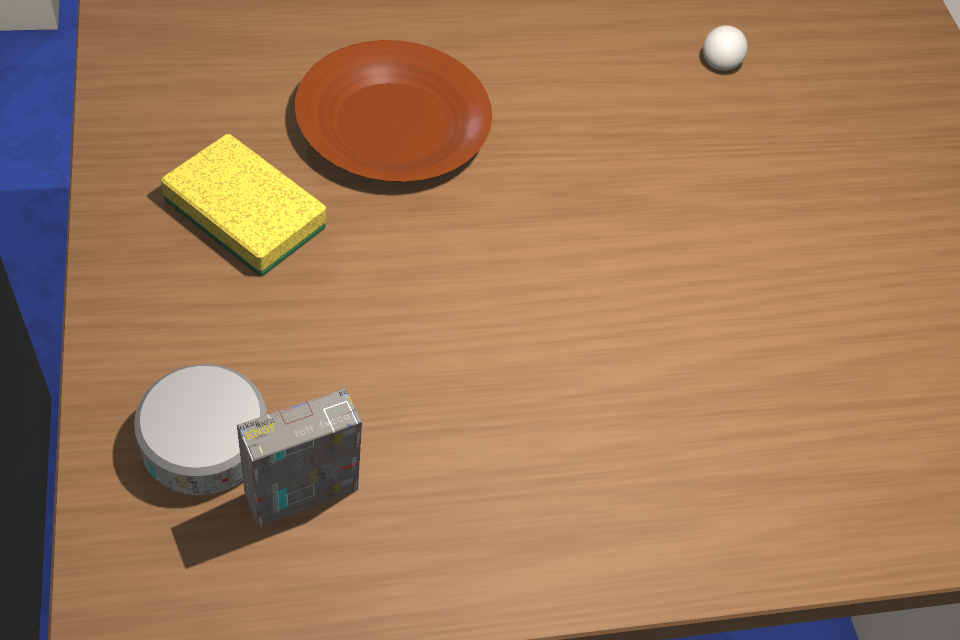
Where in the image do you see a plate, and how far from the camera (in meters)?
[393,110], 0.985 meters

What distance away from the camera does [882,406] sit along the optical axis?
0.871 m

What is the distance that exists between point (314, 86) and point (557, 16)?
0.254m

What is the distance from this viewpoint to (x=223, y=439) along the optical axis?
754mm

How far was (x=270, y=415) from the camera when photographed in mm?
704

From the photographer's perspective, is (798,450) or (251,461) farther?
(798,450)

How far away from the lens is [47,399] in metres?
1.551

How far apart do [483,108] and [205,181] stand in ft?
0.792

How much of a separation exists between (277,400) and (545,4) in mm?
493

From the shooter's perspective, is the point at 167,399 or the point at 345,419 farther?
the point at 167,399

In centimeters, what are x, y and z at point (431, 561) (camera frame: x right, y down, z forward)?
(-3.2, 15.8, 75.9)

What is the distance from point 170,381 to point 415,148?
0.304m

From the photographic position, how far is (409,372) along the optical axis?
84.1 centimetres

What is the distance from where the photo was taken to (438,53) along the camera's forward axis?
100.8cm

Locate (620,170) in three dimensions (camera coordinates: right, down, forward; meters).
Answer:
(0.118, -0.126, 0.980)

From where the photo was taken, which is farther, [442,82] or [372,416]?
[442,82]

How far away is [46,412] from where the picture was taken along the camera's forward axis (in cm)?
153.8

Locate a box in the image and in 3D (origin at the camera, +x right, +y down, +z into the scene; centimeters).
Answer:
[300,456], at (-10.9, 8.3, 70.8)

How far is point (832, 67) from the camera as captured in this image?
1.087 metres
